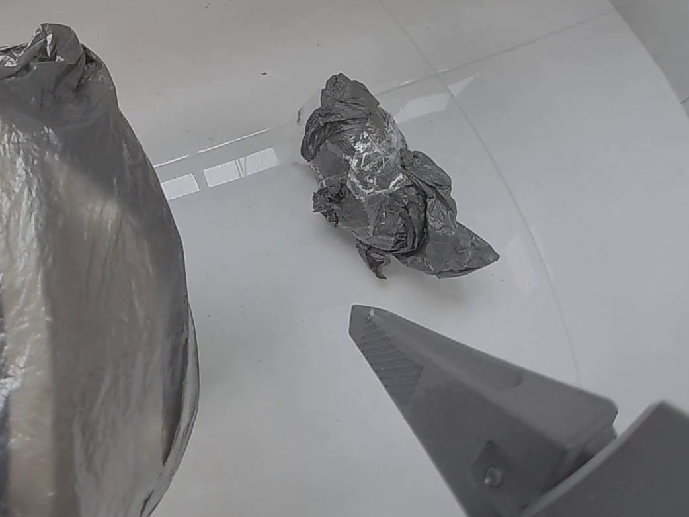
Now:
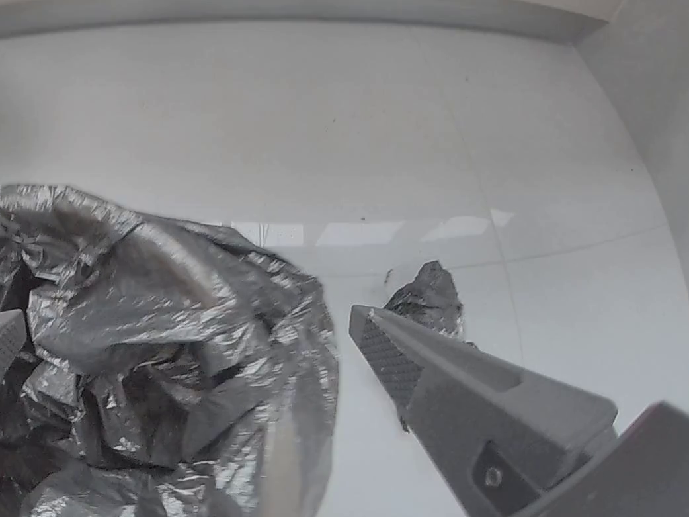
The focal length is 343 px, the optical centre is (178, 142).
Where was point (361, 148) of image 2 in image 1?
[247, 12]
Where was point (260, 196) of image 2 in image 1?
[152, 89]
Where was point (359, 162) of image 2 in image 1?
[248, 25]
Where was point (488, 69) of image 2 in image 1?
out of view
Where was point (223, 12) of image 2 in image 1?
out of view
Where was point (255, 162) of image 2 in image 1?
[141, 60]
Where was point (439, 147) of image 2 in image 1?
out of view
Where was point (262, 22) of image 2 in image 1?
out of view
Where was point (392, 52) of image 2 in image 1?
out of view
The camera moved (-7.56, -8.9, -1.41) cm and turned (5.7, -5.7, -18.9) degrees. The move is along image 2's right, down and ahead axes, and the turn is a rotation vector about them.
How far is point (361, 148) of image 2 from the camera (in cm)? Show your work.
Same point in image 1: (247, 12)
Lens distortion: too large to triangulate
Estimated depth ≈ 43.0 cm
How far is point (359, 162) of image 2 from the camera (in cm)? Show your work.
Same point in image 1: (248, 25)
Lens distortion: too large to triangulate
Estimated depth ≈ 41.9 cm
